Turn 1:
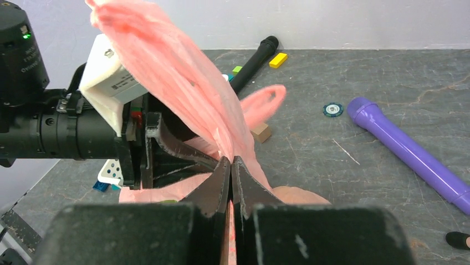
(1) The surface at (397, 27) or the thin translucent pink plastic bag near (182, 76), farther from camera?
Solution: the surface at (397, 27)
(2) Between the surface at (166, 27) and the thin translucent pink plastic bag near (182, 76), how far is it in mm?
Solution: approx. 28mm
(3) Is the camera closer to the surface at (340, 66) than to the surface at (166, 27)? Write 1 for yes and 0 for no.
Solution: 0
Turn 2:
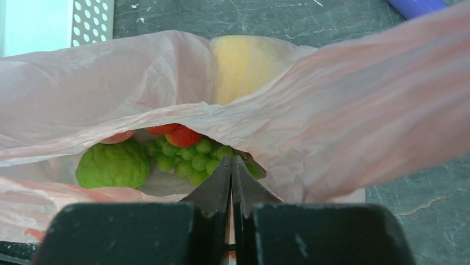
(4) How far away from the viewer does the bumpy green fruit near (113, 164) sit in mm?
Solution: approx. 237mm
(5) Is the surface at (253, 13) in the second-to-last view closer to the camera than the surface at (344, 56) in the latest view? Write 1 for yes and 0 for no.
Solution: 0
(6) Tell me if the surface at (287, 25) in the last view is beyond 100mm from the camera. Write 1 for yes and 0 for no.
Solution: 1
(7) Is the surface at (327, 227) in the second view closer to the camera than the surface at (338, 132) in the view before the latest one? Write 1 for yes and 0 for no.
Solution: 1
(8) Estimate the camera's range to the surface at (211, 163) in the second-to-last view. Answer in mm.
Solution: approx. 227mm
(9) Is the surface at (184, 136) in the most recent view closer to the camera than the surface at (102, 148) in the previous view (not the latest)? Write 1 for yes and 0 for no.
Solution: 0
